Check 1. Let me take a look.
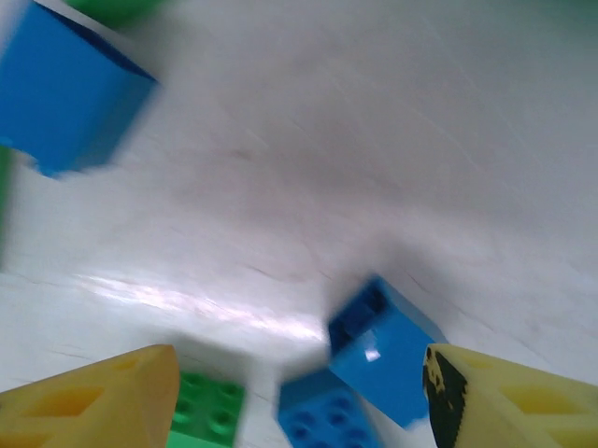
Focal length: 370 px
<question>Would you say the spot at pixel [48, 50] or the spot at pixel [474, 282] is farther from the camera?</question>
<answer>The spot at pixel [474, 282].</answer>
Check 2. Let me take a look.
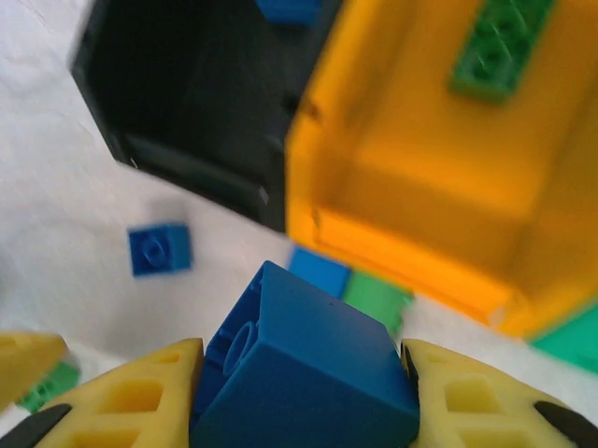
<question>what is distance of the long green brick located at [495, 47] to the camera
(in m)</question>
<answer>0.175m.</answer>
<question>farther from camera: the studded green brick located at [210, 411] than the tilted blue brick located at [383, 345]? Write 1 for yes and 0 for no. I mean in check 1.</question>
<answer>1</answer>
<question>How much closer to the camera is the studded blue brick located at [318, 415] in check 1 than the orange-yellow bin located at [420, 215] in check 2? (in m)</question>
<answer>0.057m.</answer>
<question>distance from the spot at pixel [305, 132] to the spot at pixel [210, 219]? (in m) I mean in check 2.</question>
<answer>0.120m.</answer>
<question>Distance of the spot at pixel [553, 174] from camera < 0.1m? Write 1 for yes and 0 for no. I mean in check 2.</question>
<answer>0</answer>
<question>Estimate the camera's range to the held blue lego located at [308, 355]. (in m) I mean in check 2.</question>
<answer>0.068m.</answer>
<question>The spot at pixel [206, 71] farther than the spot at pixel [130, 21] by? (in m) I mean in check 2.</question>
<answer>0.052m.</answer>
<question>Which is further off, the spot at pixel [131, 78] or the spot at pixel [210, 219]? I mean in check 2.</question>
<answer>The spot at pixel [210, 219].</answer>
